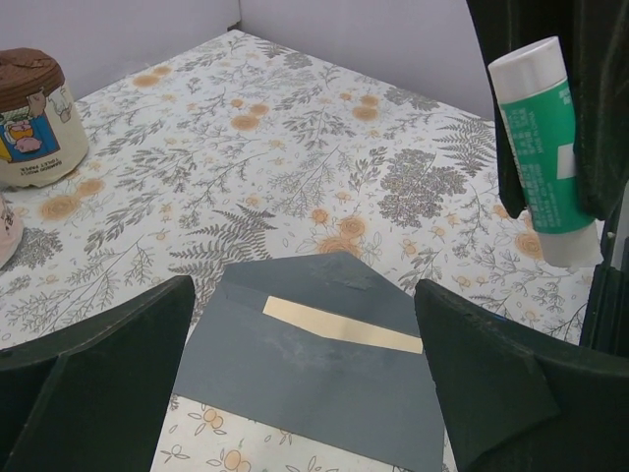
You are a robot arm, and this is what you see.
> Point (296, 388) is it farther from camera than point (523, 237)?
No.
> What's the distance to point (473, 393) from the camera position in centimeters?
9.7
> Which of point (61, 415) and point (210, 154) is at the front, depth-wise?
point (61, 415)
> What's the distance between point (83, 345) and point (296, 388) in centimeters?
25.1
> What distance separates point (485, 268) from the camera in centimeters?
40.1
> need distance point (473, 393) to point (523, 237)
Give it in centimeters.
39.6
